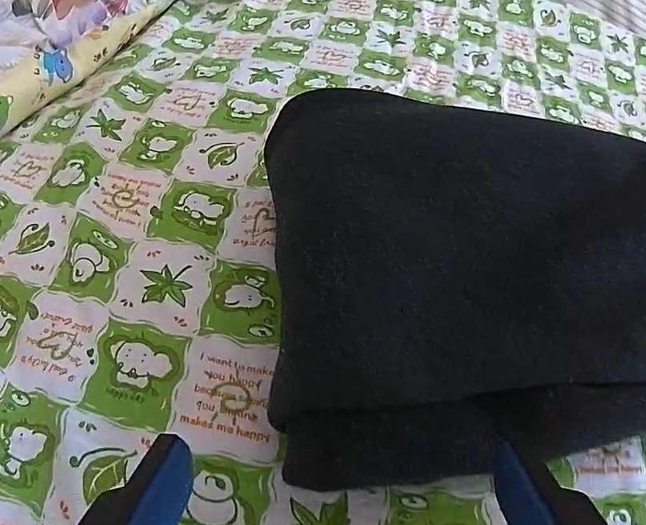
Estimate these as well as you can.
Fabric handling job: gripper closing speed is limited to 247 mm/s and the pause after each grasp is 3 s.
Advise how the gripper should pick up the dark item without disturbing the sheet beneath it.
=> Pinch only the dark fabric's folded layers near an edge and lift slowly, checking that the sheet isn't caught in the jaws.
How far into the scene is the point at [148, 147], counting from the camera? Report lengths in centimetres. Round it. Leave out the unit.
=> 28
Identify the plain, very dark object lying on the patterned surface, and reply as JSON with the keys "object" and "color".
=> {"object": "folded cloth item, possibly a garment", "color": "black"}
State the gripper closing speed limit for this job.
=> 247 mm/s
Estimate the real-world distance between the green patterned bed sheet at [32, 349] and the dark pants at [505, 285]. Report lengths in centimetres. Round it. Leave out the unit.
=> 20
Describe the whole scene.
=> A folded black cloth item lies on a sheet with a green and white checked pattern of cartoon animals, leaves and printed writing. Part of another colorful fabric with a yellow border shows at the upper left. Two gripper fingers with dark and blue parts reach in from the bottom edge.
How far away does the point at [138, 425] sit from the point where this was shot? Report lengths in centimetres. Round it. Leave out the unit.
=> 17
What's the depth of the dark pants at [505, 285] in this frame? Report lengths in centimetres. Round it. Leave out the unit.
=> 17
